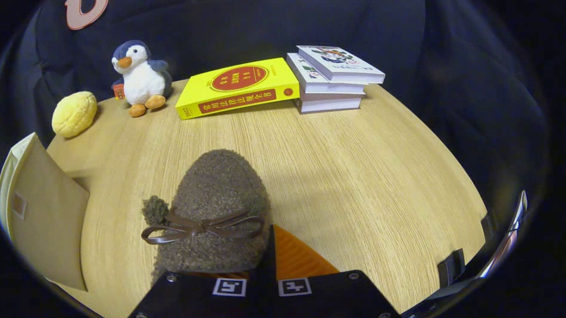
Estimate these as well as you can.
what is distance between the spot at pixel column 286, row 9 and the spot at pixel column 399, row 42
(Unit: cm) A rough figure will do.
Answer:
50 cm
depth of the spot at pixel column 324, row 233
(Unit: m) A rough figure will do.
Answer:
0.24 m
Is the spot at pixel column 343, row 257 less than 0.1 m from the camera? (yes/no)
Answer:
no
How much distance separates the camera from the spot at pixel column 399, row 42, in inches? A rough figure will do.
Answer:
22 in
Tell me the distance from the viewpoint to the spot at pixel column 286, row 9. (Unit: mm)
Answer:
443 mm
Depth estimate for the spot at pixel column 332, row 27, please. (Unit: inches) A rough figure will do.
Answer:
20 in
